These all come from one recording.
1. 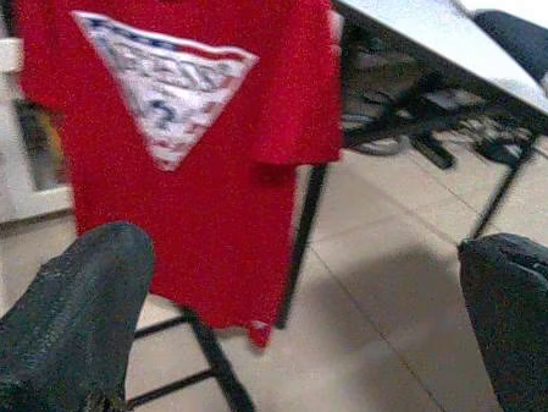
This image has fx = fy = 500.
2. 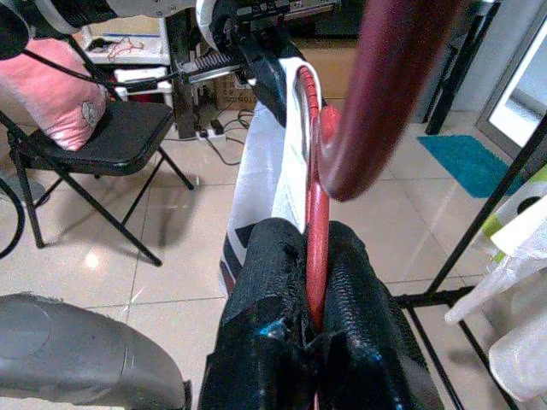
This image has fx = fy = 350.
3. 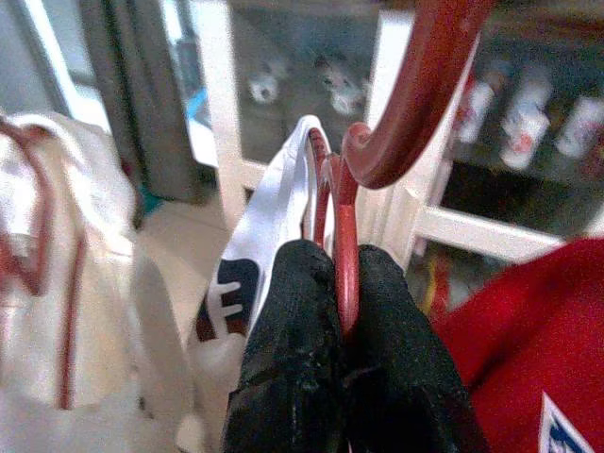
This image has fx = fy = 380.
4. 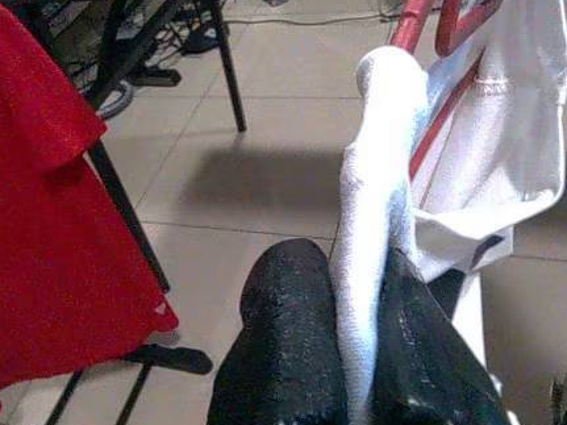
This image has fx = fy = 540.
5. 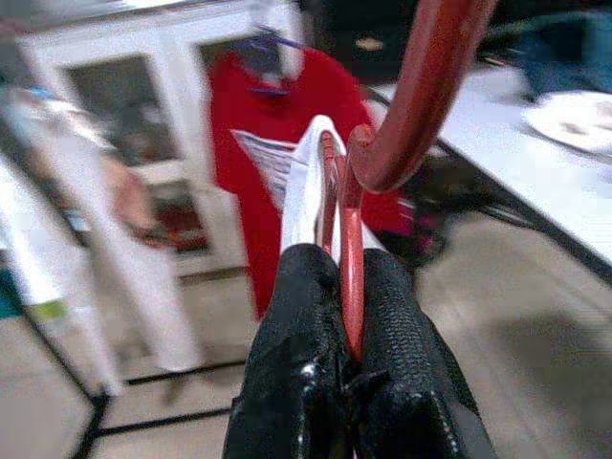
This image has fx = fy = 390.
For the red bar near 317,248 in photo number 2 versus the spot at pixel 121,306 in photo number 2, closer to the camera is the red bar near 317,248 in photo number 2.
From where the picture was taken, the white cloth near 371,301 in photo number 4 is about 71mm away.
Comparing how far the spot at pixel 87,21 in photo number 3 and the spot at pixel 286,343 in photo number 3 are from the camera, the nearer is the spot at pixel 286,343 in photo number 3.
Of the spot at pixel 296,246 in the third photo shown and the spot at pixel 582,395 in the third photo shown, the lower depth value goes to the spot at pixel 296,246 in the third photo shown.
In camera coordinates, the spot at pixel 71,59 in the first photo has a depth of 628mm.
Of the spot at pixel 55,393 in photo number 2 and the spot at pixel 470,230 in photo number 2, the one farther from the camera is the spot at pixel 470,230 in photo number 2.
